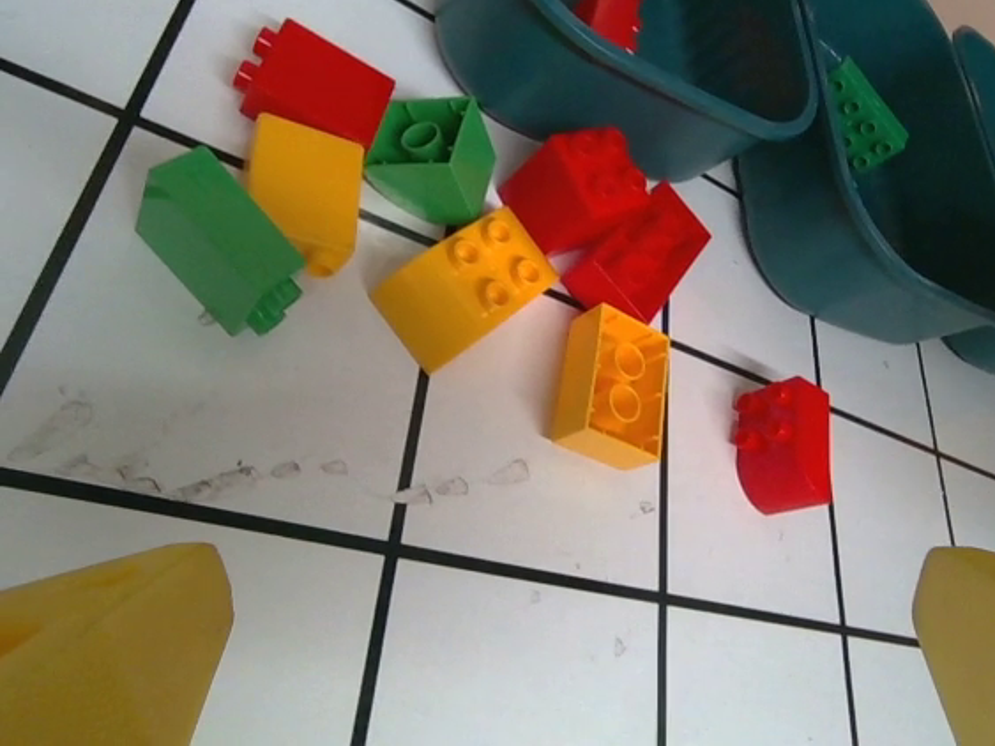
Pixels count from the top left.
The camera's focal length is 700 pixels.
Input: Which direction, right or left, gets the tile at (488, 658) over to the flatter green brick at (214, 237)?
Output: left
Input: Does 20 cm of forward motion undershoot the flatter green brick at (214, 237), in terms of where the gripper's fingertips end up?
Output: no
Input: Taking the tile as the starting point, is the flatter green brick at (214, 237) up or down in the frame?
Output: up
